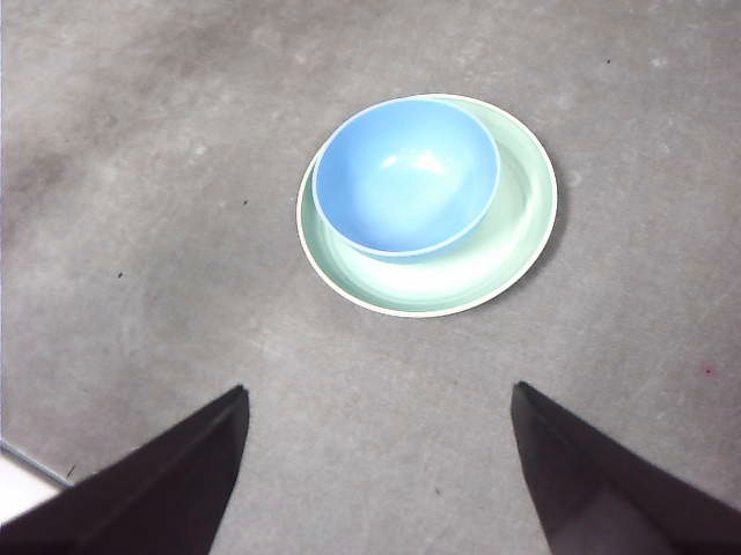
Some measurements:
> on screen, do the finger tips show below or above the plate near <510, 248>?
below
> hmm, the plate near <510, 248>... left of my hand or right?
right
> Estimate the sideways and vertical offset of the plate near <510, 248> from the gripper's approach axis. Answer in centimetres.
9.9 centimetres right, 5.2 centimetres down
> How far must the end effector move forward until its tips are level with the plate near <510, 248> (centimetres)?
27.3 centimetres
